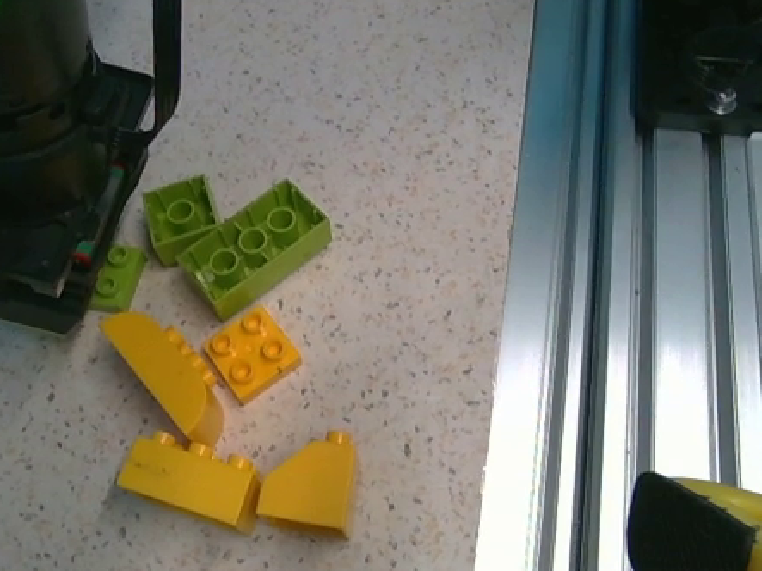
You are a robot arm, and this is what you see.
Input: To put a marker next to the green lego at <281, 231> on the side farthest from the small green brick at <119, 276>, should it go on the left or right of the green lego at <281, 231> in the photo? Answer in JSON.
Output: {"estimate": "right"}
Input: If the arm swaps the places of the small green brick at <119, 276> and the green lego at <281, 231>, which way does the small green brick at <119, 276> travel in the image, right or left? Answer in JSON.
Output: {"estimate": "right"}
